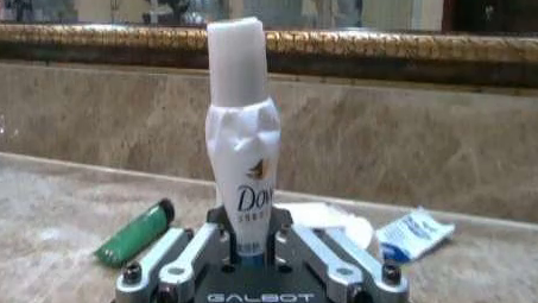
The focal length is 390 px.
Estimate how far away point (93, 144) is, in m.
0.65
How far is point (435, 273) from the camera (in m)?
0.39
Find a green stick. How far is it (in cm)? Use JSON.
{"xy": [135, 234], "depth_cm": 43.3}
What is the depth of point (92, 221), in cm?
49.7
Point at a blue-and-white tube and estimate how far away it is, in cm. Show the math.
Location: (413, 234)
Opposite edges: (405, 213), (427, 253)
Apparent size = √((427 − 405)² + (253 − 213)²) = 46 px
True size ≈ 5.2 cm
Distance from the camera = focal length × true size ÷ apparent size = 390 × 5.2 ÷ 46 = 44.1 cm
